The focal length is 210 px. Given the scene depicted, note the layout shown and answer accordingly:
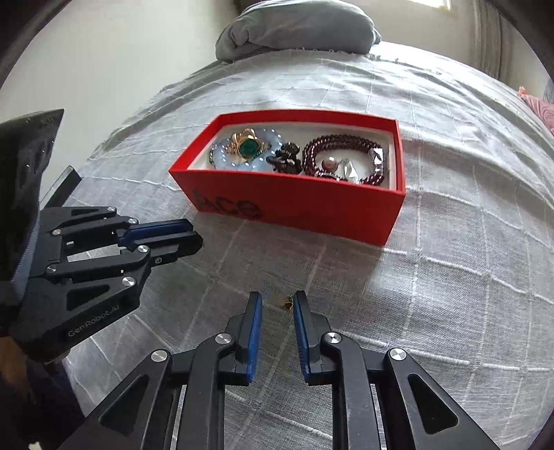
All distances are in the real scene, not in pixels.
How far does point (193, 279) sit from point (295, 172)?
0.117 m

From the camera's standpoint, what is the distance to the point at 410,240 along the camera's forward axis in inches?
5.63

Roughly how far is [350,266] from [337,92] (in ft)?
0.994

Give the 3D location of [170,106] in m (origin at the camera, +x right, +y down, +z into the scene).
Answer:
(-0.279, -0.354, 0.418)

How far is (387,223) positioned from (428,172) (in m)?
0.108

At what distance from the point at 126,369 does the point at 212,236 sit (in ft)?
0.509

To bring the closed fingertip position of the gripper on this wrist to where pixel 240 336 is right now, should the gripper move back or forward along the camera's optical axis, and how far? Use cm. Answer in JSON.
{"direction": "back", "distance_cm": 4.8}

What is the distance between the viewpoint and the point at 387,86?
265 mm

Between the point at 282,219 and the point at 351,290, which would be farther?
the point at 282,219

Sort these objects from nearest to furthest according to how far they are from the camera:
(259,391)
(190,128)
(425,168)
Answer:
(259,391) → (425,168) → (190,128)

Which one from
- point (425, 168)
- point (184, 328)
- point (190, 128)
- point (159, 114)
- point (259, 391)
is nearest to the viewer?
point (259, 391)

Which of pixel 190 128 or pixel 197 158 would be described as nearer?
pixel 197 158

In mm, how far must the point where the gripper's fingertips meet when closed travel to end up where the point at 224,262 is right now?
61

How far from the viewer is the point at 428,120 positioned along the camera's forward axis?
0.211 metres

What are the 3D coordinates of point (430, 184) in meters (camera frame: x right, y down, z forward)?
(0.145, -0.057, 0.161)

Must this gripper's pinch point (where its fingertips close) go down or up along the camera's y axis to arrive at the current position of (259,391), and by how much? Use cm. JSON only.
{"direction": "down", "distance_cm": 6.1}

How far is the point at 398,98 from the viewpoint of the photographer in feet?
0.805

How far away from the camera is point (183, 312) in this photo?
15.4 cm

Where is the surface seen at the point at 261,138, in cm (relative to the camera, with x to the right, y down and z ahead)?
(-1.5, -9.4, 17.5)

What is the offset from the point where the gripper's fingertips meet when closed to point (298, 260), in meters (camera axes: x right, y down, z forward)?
(0.014, -0.024, 0.025)

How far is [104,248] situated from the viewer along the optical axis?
21.8 cm

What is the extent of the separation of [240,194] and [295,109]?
0.096 meters

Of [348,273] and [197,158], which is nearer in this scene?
[348,273]

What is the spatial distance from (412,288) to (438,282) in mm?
23

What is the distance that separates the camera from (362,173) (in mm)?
136

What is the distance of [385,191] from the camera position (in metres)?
0.102

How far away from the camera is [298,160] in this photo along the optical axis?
141 millimetres
